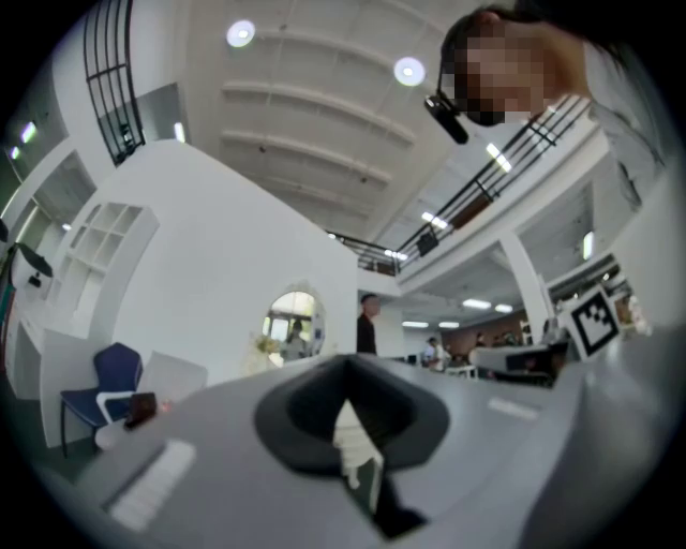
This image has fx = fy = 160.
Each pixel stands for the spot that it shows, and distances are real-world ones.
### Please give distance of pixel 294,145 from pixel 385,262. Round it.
About 4.5 meters.

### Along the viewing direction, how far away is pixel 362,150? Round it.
About 4.3 meters.

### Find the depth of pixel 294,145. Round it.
About 4.1 meters.

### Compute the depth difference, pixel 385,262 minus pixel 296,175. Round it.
About -0.9 meters.

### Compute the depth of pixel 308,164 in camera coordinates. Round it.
About 4.7 meters.

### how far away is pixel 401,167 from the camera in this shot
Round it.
About 4.4 meters.

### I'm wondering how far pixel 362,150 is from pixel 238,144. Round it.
About 4.2 meters.

